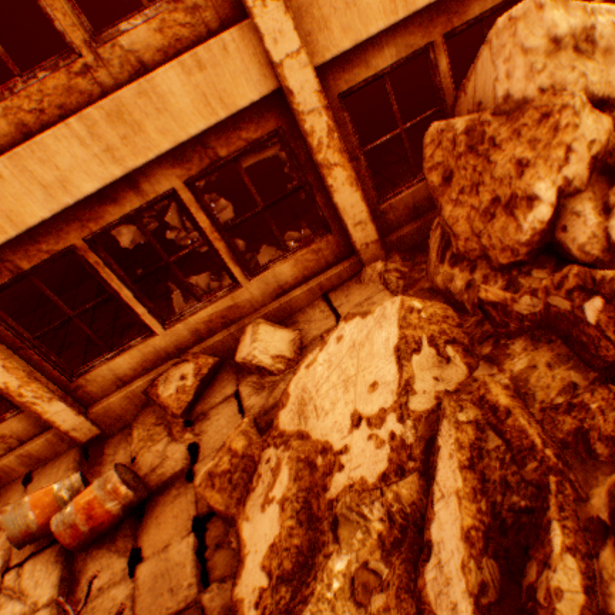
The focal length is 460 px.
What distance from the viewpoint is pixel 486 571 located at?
272 centimetres

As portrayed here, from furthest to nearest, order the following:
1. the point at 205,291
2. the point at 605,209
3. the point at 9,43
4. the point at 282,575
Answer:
1. the point at 9,43
2. the point at 205,291
3. the point at 605,209
4. the point at 282,575

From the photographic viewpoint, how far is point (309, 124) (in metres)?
5.74

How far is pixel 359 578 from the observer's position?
3142 mm

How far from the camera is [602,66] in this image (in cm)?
464

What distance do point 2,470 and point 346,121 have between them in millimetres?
6939

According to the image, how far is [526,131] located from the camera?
4.40 meters

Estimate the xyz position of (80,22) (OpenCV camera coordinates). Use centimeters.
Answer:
(-216, -272, 506)

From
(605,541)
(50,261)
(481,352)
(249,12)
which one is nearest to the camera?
(605,541)

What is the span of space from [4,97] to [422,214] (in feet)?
16.6

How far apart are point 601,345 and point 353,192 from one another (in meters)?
3.95

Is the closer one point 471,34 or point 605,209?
point 605,209

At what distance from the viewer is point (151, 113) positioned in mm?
5377

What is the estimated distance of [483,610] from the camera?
2.55m

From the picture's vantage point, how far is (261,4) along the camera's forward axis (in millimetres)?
5103

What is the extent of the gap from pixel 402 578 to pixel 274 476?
1.58 metres

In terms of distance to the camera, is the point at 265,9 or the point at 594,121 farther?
the point at 265,9

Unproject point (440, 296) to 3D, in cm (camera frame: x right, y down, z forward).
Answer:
(172, -11, 570)

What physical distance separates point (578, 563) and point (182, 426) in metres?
5.08

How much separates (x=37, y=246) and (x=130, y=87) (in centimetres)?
214

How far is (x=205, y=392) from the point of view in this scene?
6667 mm

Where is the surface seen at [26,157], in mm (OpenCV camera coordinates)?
(-2869, -1504, 5295)

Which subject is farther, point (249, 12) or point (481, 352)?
point (249, 12)
